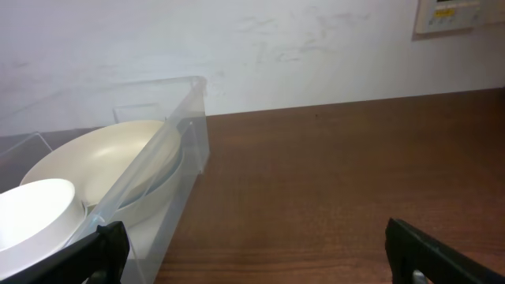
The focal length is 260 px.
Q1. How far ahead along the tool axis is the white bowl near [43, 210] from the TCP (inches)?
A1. around 3.1 inches

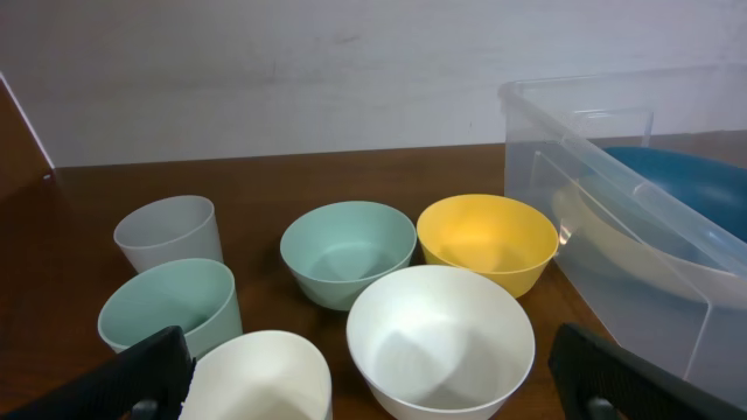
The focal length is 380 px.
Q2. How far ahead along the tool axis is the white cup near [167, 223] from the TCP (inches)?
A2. around 8.9 inches

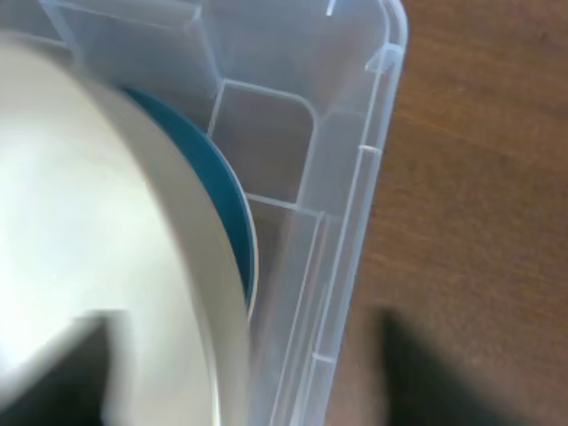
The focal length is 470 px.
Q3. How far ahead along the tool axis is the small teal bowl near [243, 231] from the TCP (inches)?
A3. around 5.8 inches

